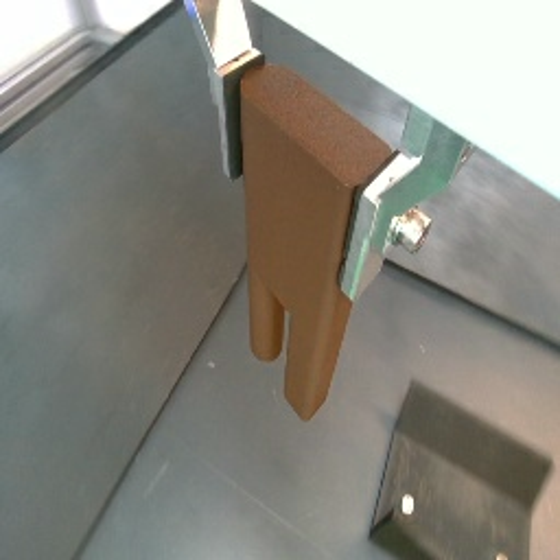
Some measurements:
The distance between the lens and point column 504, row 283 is 0.37 m.
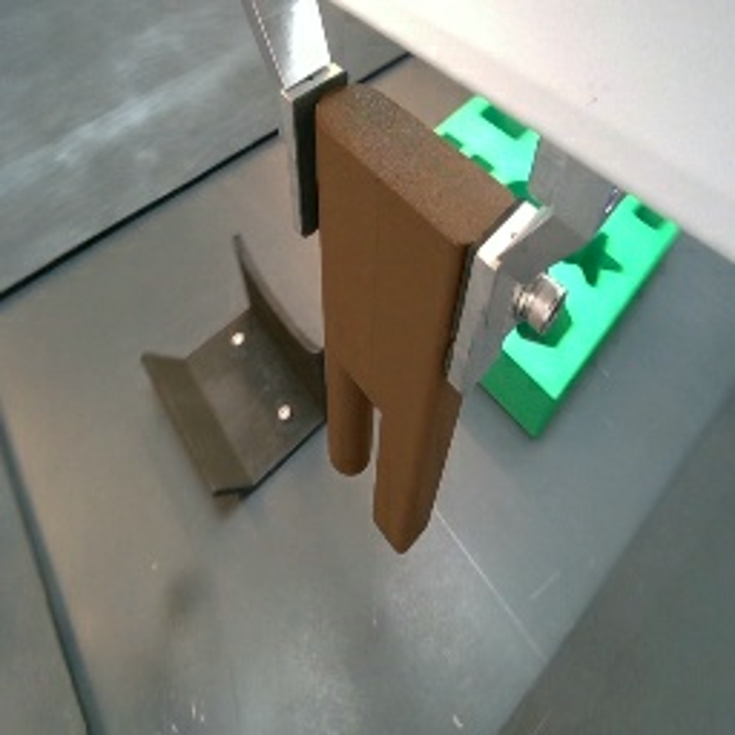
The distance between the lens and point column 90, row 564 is 0.33 m.
